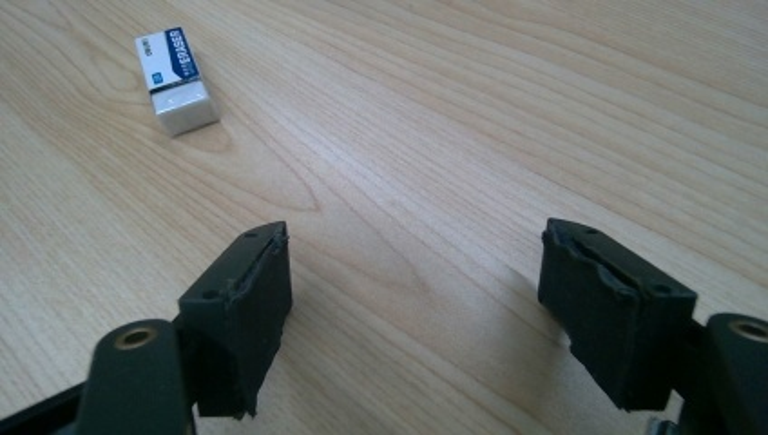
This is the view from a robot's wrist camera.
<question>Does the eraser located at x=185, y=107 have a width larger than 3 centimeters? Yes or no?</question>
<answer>no</answer>
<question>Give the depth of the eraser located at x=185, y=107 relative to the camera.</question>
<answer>~128 millimeters</answer>
